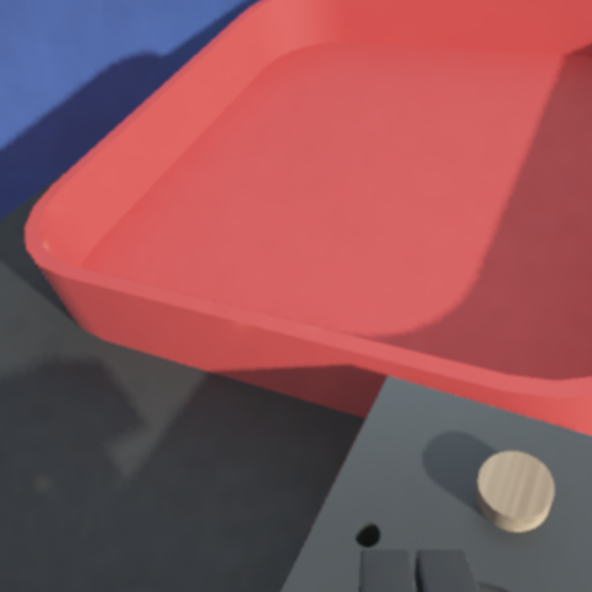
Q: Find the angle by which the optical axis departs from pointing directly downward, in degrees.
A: 46
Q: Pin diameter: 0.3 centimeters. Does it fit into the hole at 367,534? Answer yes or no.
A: Yes
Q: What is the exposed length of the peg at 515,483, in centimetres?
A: 0.7
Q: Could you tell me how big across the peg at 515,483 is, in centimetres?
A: 1.6
